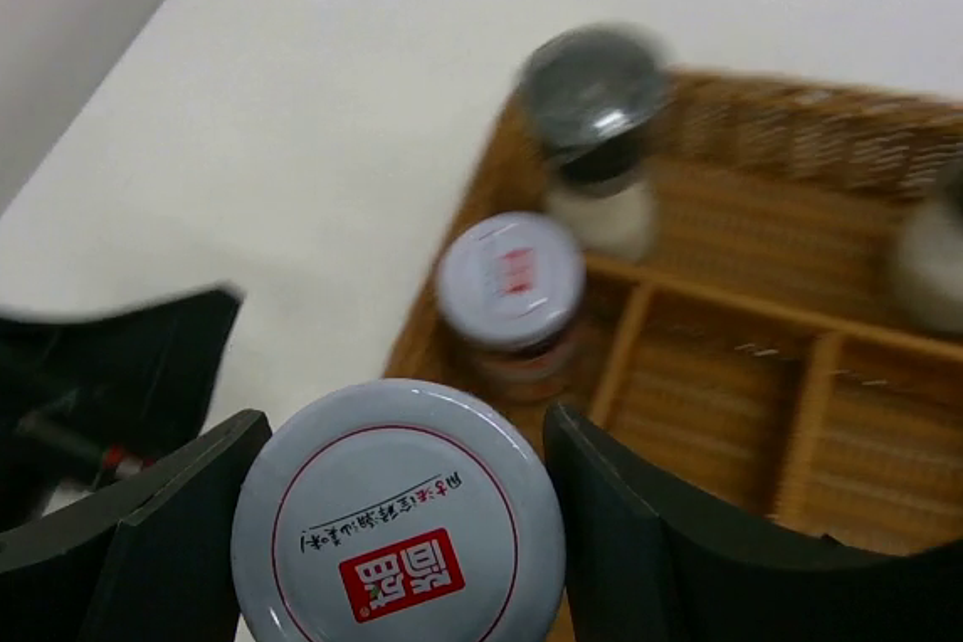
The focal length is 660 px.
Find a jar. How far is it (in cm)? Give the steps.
Pixel: (513, 273)
Endpoints: (437, 297), (576, 312)
Size in pixels = √((576 - 437)² + (312 - 297)²) = 140 px
Actual size ≈ 6.1 cm
Depth = focal length · actual size / size in pixels = 660 · 6.1 / 140 = 28.8 cm
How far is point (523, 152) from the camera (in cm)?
38.1
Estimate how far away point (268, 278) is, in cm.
45.1
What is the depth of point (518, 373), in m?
0.316
